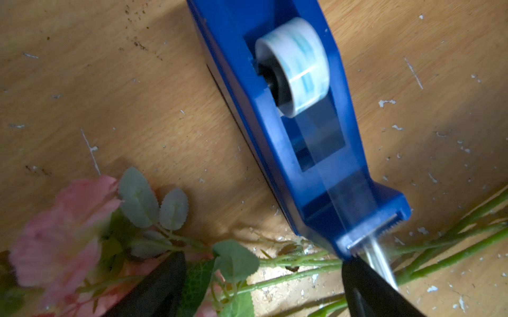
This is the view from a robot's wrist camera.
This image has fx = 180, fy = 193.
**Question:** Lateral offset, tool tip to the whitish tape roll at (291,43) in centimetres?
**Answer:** 1.4 cm to the right

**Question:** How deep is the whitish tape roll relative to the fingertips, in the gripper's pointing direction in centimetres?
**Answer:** 2.4 cm

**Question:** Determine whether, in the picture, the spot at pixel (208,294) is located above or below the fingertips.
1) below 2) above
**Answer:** 1

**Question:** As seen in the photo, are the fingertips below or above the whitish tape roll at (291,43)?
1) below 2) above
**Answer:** 1

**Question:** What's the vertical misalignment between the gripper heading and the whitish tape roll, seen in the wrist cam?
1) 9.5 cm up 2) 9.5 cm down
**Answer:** 1

